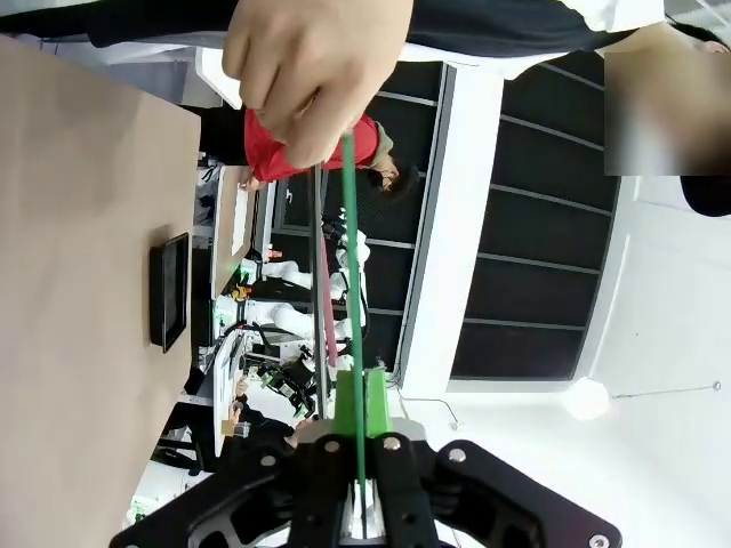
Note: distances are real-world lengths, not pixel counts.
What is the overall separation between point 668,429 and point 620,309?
1819 mm

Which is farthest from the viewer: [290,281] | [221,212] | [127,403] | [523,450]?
[523,450]

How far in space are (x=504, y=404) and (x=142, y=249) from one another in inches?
216.58

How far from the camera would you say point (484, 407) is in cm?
516.6

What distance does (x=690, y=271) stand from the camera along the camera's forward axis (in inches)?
149.32

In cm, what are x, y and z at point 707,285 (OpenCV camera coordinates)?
(388.0, 6.5, 352.7)

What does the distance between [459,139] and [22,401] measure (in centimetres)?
464.8

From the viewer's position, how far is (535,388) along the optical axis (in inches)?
222.32

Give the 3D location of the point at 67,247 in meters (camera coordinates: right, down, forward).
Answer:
(-0.293, -0.033, 0.334)

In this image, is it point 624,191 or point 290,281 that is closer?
point 290,281

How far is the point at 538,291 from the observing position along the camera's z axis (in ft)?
17.48

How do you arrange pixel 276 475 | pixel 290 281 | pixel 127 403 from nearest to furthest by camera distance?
pixel 276 475 → pixel 127 403 → pixel 290 281

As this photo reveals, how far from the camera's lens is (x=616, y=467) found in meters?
3.94

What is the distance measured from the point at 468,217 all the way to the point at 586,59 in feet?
9.45

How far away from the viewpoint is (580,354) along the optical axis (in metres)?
5.72

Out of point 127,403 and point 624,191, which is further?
point 624,191

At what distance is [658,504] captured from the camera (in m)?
3.28

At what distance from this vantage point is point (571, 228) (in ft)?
16.84

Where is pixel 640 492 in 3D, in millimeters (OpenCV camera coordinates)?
(3123, 2409, 3496)

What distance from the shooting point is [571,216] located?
16.671ft

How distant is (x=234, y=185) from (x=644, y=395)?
5254 millimetres

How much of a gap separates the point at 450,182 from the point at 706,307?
3.37 meters

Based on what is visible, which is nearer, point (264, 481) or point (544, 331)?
point (264, 481)
